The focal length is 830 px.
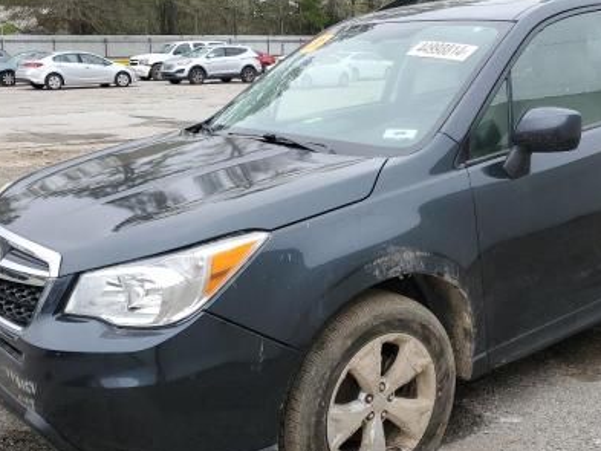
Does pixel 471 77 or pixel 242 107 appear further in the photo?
pixel 242 107

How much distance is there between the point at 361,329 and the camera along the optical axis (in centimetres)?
279

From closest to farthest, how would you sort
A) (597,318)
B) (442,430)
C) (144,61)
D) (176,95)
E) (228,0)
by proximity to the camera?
(442,430) → (597,318) → (176,95) → (144,61) → (228,0)

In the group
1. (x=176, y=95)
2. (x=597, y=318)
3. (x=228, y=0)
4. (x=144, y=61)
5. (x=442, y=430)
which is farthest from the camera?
(x=228, y=0)

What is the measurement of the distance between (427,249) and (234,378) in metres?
0.87

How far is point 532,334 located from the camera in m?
3.47

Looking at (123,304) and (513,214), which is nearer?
(123,304)

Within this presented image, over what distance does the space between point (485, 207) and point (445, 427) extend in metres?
0.89

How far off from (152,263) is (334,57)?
1938mm

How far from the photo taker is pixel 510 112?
3386mm

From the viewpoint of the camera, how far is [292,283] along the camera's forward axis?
104 inches

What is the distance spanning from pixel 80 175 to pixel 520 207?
5.89ft

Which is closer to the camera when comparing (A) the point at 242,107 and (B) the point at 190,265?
(B) the point at 190,265

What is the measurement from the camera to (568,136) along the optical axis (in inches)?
123

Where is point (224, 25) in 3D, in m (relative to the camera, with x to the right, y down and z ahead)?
(-4.64, -12.22, 51.51)

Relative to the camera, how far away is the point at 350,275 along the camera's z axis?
2762 millimetres

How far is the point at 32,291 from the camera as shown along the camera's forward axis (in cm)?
275

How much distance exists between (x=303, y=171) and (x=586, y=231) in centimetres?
138

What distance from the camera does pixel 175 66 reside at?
33742 millimetres

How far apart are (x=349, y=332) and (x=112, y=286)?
2.55ft

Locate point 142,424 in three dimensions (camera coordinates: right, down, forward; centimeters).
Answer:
(-47, 59, 250)

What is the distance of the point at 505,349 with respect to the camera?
338cm

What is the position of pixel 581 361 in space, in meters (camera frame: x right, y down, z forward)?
(1.42, 0.69, 4.14)
